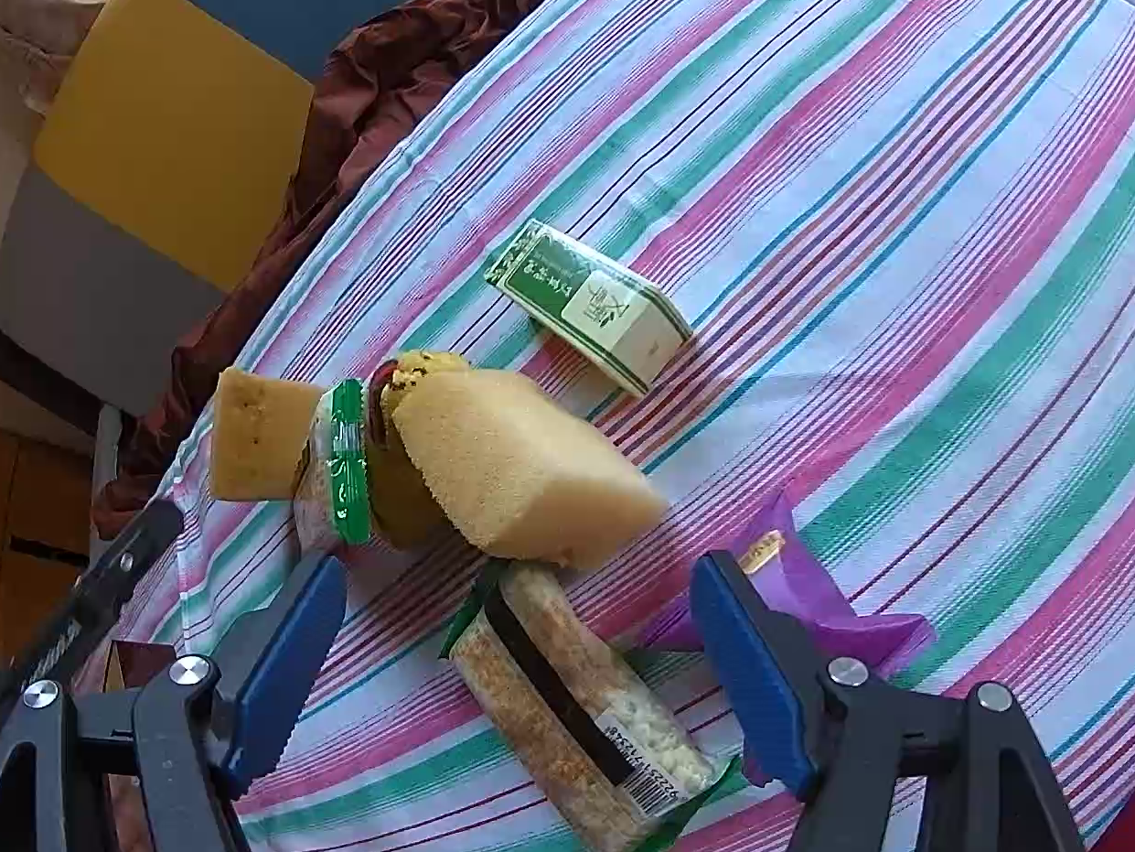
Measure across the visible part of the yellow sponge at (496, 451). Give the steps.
Physical size ≈ 8.0 cm
Endpoints: (422, 381), (608, 556)
Size in the image = √((608 − 422)² + (556 − 381)²) = 255 px
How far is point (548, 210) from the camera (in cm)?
24.8
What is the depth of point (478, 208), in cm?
27.9
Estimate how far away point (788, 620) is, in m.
0.09
